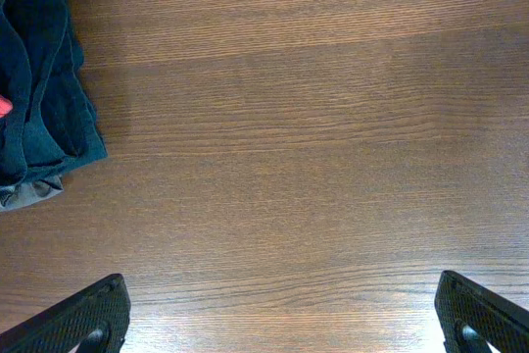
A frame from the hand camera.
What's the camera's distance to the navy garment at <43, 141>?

29.3 cm or so.

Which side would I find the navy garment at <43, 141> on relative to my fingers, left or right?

Should be left.

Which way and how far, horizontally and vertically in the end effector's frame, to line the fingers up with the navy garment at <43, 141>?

Move 22.4 cm to the left and 2.7 cm down.

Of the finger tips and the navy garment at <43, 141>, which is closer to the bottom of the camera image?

The finger tips are nearer the bottom of the camera image than the navy garment at <43, 141>.

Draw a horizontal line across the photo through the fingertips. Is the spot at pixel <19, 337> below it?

Yes.

